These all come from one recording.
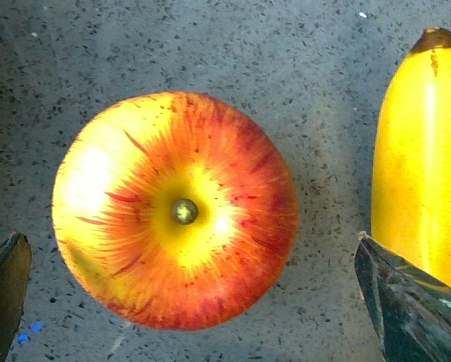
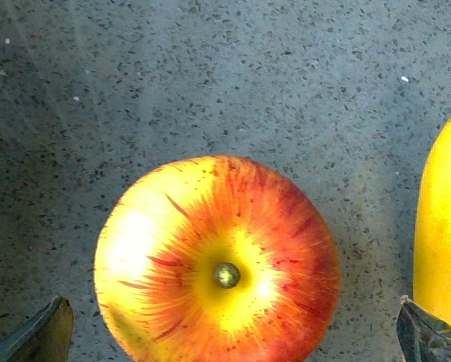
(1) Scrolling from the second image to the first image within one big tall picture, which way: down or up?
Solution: down
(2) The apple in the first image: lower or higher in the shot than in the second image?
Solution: higher
